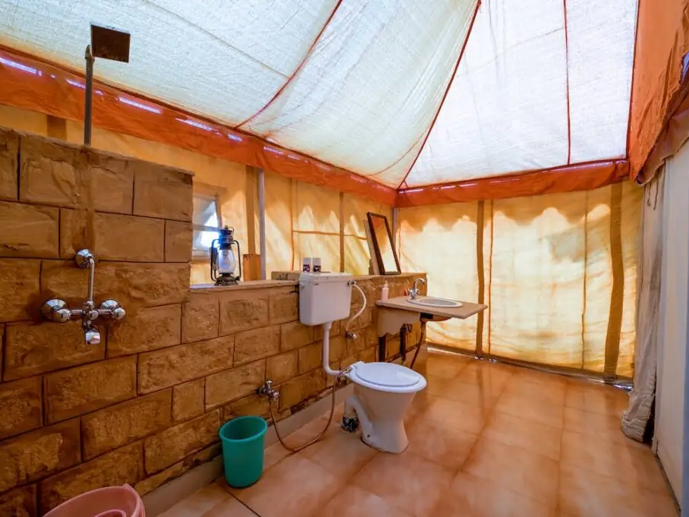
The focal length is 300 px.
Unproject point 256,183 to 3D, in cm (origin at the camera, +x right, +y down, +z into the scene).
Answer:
(-71, -59, 231)

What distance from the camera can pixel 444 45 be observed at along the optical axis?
7.07ft

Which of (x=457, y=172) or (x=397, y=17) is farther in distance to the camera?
(x=457, y=172)

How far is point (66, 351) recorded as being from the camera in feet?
3.26

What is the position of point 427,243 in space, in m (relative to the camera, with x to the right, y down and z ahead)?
(1.00, -0.19, 3.73)

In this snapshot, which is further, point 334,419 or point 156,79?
point 334,419

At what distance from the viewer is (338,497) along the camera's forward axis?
1.40m

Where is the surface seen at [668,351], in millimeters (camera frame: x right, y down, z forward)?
(1702, 493, 1670)

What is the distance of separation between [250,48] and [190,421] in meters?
1.92

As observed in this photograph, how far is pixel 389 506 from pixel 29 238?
5.84 feet

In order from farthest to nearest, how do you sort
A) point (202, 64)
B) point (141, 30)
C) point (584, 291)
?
point (584, 291)
point (202, 64)
point (141, 30)

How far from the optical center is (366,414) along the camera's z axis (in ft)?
6.15

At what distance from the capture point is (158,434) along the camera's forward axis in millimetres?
1248

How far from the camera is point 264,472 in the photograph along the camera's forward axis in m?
1.54

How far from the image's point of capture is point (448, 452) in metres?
1.78

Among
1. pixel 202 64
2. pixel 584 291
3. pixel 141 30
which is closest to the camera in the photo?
pixel 141 30

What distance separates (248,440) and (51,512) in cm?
69

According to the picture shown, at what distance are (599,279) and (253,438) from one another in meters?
3.24

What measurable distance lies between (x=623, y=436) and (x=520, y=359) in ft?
4.05

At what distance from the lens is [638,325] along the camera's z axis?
2.20m

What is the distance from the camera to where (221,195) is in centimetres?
211

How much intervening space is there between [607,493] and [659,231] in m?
1.49

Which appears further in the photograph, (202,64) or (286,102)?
(286,102)
